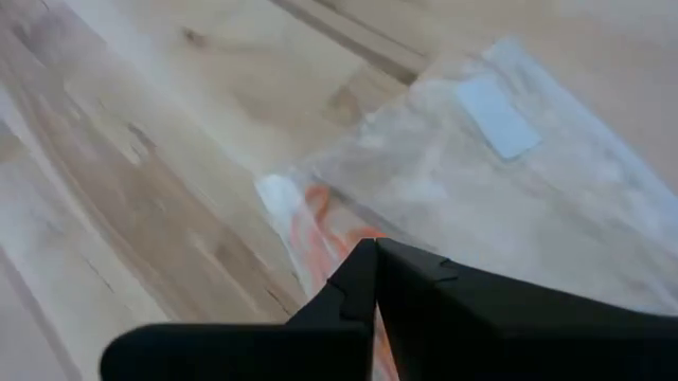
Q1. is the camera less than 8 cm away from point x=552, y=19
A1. no

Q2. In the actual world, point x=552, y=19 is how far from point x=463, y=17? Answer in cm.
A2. Roughly 4 cm.

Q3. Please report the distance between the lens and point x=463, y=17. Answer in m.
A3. The depth is 0.19 m.

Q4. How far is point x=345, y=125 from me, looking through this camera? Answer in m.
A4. It's about 0.18 m away.

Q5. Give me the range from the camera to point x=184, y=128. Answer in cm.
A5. About 20 cm from the camera.

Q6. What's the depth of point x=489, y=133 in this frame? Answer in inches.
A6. It's about 7 in away.

